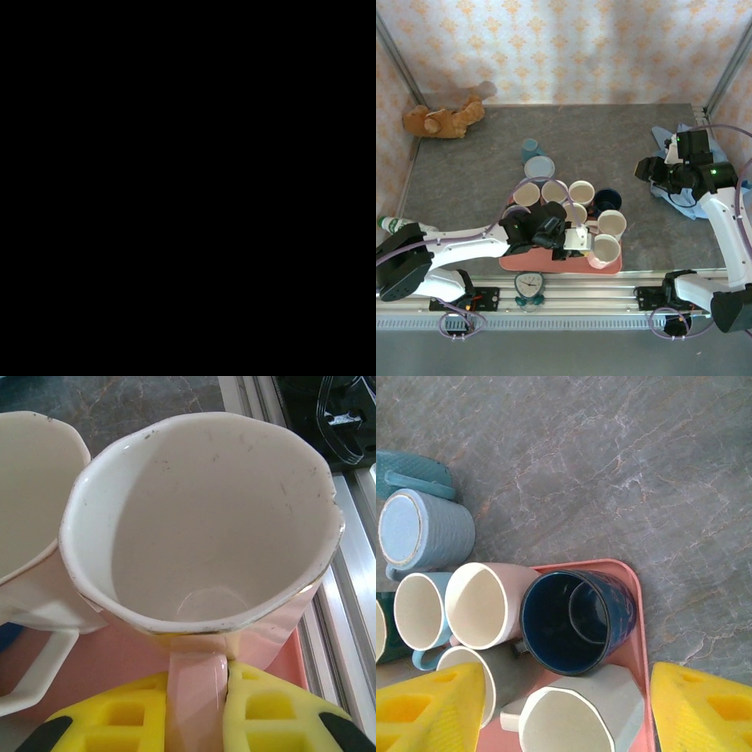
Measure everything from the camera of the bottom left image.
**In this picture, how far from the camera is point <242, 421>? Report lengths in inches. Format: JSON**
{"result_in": 4.0}

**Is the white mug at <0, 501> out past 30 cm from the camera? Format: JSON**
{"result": false}

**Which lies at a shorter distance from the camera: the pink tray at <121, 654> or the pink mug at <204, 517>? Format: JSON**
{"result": "pink mug"}

